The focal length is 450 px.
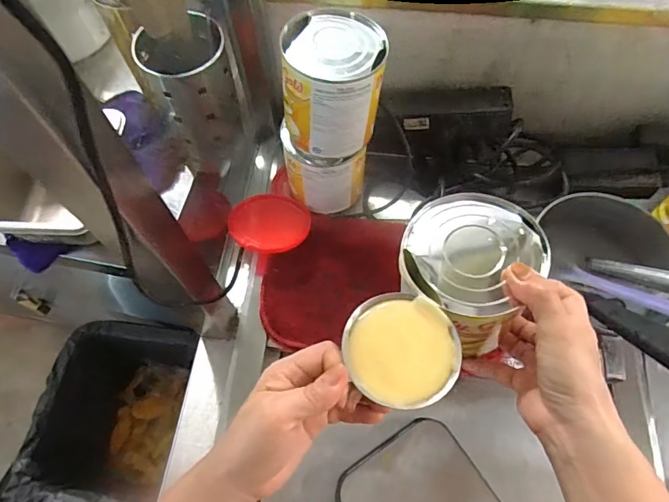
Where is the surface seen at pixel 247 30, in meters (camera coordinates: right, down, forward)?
(-0.100, -0.254, 0.515)

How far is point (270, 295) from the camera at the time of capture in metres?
0.544

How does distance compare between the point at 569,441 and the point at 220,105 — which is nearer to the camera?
the point at 569,441

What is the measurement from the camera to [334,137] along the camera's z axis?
1.517 feet

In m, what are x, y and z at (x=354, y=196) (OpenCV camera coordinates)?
(0.025, -0.071, 0.580)

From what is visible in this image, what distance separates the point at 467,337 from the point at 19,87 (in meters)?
0.307

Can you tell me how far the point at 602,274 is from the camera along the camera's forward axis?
464 mm

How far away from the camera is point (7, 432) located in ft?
4.188

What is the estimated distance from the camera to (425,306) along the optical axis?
0.298 m

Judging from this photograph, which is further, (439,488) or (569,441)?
(439,488)

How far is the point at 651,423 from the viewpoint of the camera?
479 mm

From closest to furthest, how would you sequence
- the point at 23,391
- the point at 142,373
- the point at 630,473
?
the point at 630,473, the point at 142,373, the point at 23,391

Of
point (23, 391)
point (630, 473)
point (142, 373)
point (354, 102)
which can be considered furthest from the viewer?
point (23, 391)

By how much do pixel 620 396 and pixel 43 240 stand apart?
2.307 feet

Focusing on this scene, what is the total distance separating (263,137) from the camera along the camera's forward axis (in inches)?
25.27

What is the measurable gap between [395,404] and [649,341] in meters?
0.213

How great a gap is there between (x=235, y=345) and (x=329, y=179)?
22.3cm

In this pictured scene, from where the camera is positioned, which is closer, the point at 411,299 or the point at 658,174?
the point at 411,299

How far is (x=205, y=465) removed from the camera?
0.881 feet

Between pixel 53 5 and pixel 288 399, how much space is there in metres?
0.696

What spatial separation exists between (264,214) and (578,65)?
1.403ft

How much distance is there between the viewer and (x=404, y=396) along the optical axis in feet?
0.913

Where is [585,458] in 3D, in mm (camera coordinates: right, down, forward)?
(150, 124, 266)
